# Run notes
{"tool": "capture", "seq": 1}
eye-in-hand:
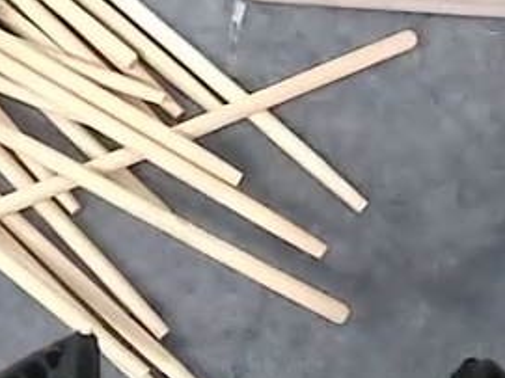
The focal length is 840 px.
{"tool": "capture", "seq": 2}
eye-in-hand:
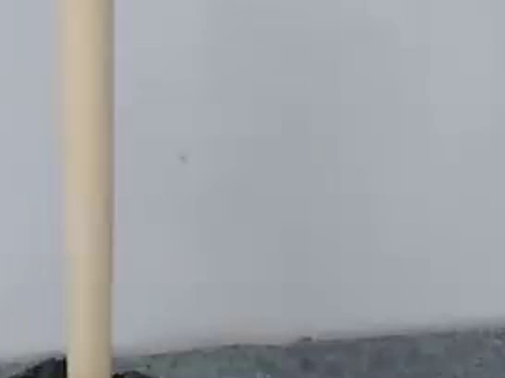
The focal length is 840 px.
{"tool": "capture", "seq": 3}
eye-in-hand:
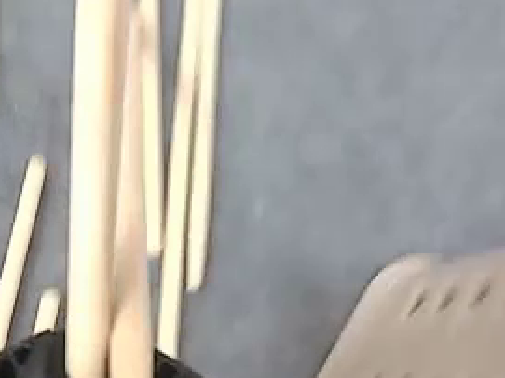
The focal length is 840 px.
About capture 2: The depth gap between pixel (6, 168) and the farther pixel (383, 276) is 0.087 m.
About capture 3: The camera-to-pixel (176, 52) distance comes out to 0.268 m.
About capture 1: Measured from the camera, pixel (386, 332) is 0.254 m away.
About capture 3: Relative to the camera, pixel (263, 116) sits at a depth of 0.272 m.
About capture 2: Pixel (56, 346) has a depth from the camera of 0.458 m.
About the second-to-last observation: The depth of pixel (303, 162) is 0.411 m.
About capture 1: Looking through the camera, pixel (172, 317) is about 0.251 m away.
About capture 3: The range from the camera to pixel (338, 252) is 0.270 m.
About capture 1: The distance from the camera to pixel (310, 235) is 0.249 m.
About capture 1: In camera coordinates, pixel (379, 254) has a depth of 0.258 m.
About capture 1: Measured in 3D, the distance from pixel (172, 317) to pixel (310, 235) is 0.048 m.
